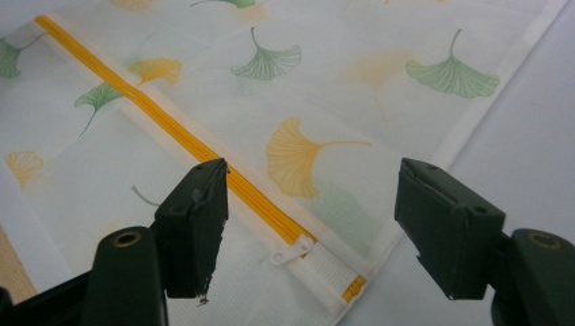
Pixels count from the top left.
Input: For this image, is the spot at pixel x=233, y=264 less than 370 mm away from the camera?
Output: yep
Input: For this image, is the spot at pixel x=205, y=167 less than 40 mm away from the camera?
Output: nope
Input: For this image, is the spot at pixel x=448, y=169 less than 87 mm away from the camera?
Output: nope
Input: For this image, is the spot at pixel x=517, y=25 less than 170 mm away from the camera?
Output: nope
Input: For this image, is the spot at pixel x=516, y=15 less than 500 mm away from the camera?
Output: yep
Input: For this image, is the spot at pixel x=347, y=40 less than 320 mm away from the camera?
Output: yep
